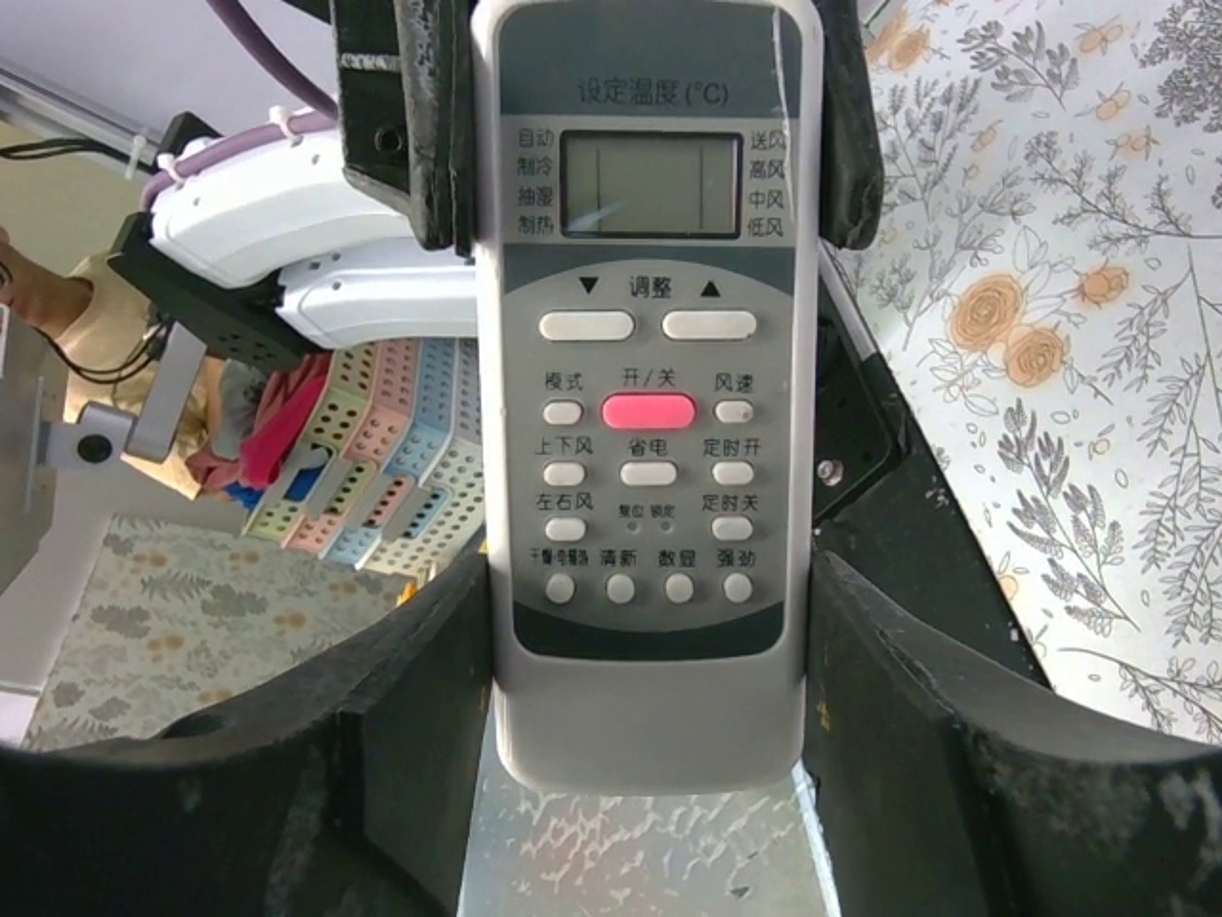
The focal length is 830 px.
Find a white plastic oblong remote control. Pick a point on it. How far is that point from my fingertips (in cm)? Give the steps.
Where the fingertips would meet: at (650, 569), depth ≈ 14.9 cm
White plastic oblong remote control: at (650, 100), depth ≈ 11.4 cm
Ahead = object depth − fingertip depth = 11.4 − 14.9 = -3.5 cm
Right of the fingertips ≈ 0.0 cm
Down from the fingertips ≈ -6.9 cm
Straight-line distance = √(ahead² + right² + down²) = √((-3.5)² + 0.0² + (-6.9)²) = 7.7 cm
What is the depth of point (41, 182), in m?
0.646
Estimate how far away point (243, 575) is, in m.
2.172
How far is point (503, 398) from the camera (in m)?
0.123
